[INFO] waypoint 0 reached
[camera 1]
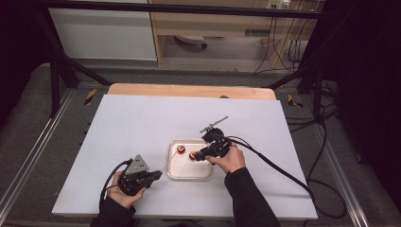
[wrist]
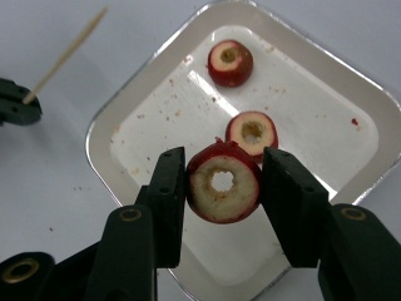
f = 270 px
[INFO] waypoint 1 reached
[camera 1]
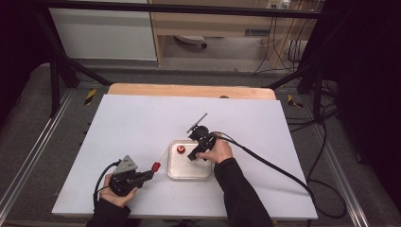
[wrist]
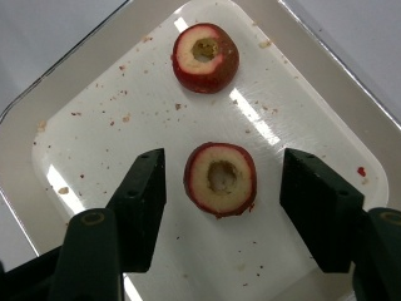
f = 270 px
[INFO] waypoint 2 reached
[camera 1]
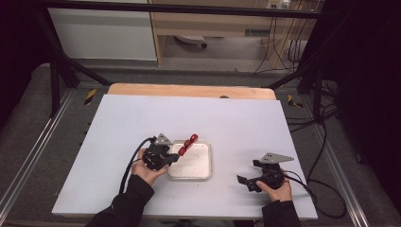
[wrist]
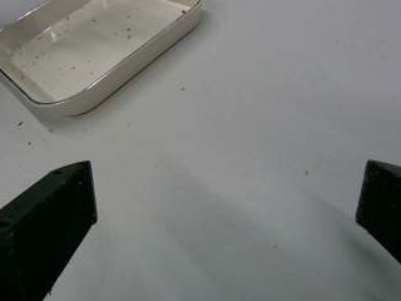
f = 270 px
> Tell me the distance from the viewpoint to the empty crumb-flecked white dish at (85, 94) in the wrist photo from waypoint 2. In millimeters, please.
It's 163 millimetres away.
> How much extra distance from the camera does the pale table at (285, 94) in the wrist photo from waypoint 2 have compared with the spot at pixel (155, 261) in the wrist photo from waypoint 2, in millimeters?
Looks like 38 millimetres.
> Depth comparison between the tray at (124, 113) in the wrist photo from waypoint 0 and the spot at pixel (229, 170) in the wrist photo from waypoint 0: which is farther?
The tray at (124, 113) in the wrist photo from waypoint 0, I'd say.
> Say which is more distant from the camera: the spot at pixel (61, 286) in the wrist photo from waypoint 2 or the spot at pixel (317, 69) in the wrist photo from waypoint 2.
The spot at pixel (317, 69) in the wrist photo from waypoint 2 lies farther out.
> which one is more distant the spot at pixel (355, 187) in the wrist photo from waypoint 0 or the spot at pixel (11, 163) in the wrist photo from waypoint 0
The spot at pixel (11, 163) in the wrist photo from waypoint 0.
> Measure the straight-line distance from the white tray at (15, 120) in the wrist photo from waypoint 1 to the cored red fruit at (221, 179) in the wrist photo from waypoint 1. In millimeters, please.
Roughly 104 millimetres.
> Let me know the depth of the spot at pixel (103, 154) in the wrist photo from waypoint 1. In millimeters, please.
It's roughly 136 millimetres from the lens.
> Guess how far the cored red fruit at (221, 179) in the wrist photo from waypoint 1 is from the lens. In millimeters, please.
That's 109 millimetres.
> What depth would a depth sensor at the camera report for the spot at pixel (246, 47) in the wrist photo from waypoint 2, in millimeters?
Estimated at 184 millimetres.
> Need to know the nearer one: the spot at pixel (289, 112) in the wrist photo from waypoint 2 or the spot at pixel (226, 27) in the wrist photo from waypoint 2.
The spot at pixel (289, 112) in the wrist photo from waypoint 2, by the look of it.
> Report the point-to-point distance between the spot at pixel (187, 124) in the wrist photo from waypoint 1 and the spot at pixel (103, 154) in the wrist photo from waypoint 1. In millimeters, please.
roughly 45 millimetres
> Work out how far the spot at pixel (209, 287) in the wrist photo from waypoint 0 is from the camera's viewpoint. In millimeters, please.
That's 153 millimetres.
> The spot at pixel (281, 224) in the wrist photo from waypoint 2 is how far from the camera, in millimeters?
113 millimetres or so.
